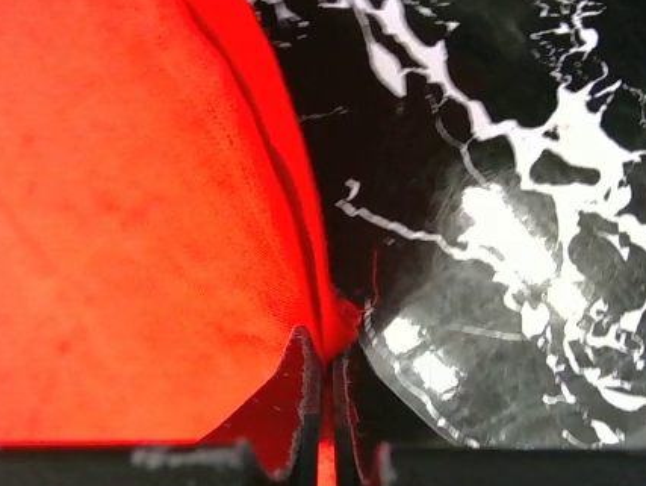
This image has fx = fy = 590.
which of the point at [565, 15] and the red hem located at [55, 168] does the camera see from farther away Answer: red hem located at [55, 168]
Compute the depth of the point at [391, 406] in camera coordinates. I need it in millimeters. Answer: 93
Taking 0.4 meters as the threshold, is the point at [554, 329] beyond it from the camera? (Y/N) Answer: N
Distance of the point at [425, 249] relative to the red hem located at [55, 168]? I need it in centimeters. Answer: 14.7
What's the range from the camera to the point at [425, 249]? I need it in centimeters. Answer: 18.8
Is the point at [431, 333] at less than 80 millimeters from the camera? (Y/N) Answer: N
